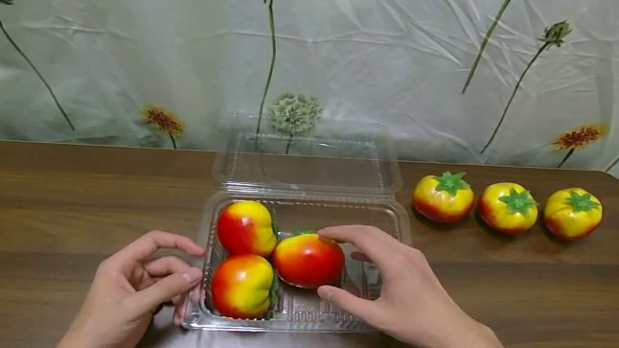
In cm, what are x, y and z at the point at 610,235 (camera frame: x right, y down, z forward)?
(41.0, 9.0, 56.8)

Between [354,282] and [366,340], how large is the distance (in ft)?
0.261

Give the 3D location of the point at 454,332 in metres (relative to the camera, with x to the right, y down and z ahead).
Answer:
(0.124, 0.150, 0.362)

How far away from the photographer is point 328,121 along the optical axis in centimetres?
66.0

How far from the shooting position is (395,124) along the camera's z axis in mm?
659

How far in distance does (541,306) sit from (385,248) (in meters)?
0.252

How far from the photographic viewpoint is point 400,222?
50.0 cm

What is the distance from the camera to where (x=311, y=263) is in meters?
0.454

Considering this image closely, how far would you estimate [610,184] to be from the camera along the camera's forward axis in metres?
0.623

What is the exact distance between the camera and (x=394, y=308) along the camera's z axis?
38.0 centimetres

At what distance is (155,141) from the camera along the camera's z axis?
0.703 m

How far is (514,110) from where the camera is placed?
58.5 centimetres

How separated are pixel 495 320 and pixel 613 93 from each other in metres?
0.362

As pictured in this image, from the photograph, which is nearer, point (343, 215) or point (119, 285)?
point (119, 285)

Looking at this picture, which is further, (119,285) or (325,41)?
(325,41)

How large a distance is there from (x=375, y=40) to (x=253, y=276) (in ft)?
1.131

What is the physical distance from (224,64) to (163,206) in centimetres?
20.9

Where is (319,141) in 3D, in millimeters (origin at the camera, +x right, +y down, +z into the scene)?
(17, -53, 676)

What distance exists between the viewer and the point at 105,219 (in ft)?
1.788

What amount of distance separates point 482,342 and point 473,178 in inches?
15.67
